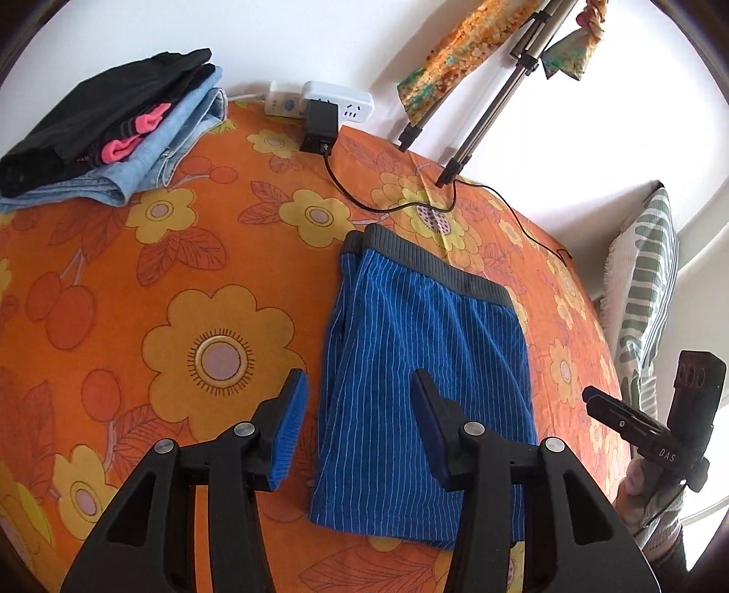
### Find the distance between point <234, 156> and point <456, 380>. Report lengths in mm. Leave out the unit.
307

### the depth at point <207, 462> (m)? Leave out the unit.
0.064

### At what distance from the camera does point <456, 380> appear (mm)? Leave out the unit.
208

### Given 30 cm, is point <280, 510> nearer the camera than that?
Yep

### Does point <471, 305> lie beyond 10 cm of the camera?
Yep

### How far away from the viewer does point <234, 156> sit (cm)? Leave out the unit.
25.2

